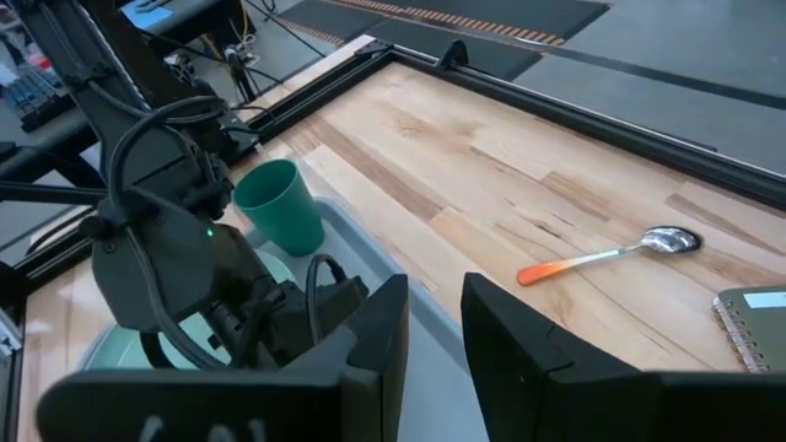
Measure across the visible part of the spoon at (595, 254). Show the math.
Actual size ≈ 16.5 cm
Edges: (519, 270), (696, 234)
Size in pixels = √((696 - 519)² + (270 - 234)²) = 181 px
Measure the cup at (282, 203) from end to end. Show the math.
Actual size ≈ 12.2 cm
Edges: (252, 170), (320, 245)
Size in pixels = √((320 - 252)² + (245 - 170)²) = 101 px
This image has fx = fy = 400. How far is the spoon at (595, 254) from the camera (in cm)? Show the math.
Depth = focal length × actual size / size in pixels = 400 × 16.5 / 181 = 36.5 cm
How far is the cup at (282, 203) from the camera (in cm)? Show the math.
Depth = focal length × actual size / size in pixels = 400 × 12.2 / 101 = 48.3 cm
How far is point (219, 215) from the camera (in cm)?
28.2
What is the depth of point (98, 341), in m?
0.48
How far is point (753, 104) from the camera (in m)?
1.75
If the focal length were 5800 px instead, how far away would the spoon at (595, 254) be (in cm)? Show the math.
Depth = focal length × actual size / size in pixels = 5800 × 16.5 / 181 = 528.7 cm
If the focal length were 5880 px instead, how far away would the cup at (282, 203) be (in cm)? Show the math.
Depth = focal length × actual size / size in pixels = 5880 × 12.2 / 101 = 710.3 cm
